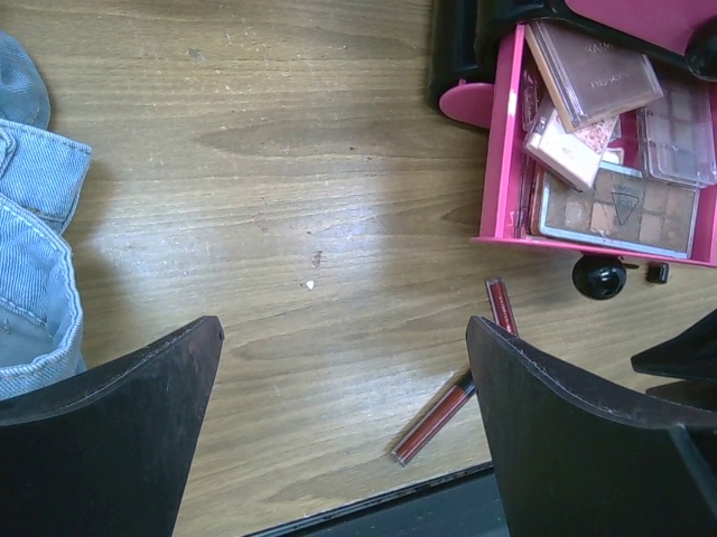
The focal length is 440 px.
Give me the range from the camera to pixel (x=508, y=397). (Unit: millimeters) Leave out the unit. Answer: 111
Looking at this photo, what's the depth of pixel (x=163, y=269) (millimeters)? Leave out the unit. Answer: 263
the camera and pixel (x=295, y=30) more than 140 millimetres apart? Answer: Yes
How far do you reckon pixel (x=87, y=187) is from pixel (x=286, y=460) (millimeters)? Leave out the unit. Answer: 204
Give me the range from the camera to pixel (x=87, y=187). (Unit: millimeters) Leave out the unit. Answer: 254
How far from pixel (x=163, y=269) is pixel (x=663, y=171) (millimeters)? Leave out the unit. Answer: 314
